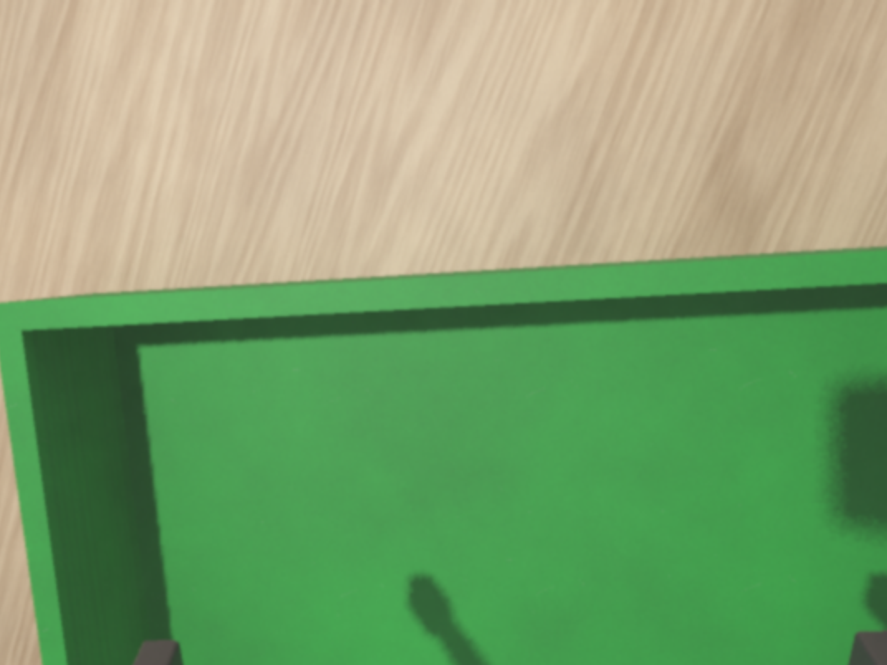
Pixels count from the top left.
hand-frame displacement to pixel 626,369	right: 3.5 cm, up: 0.8 cm, forward: 9.7 cm
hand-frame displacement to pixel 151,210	left: 8.9 cm, up: 4.2 cm, forward: 12.5 cm
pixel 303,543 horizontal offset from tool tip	left: 5.0 cm
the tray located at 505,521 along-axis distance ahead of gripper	9.0 cm
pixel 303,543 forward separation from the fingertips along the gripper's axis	9.4 cm
